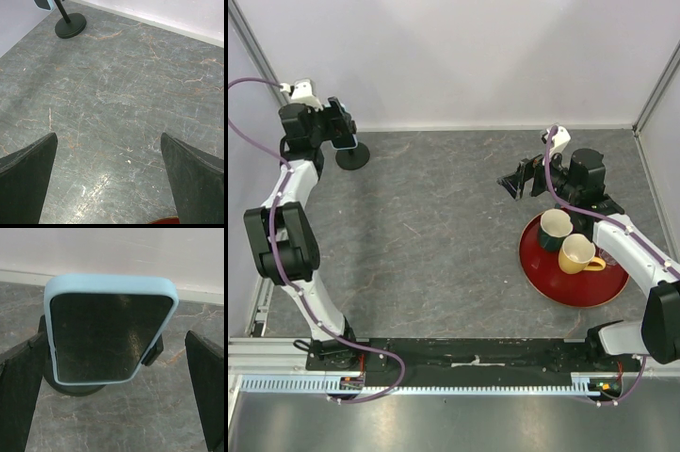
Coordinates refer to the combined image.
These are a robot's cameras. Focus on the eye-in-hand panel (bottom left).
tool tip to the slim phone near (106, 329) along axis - 0.007 meters.
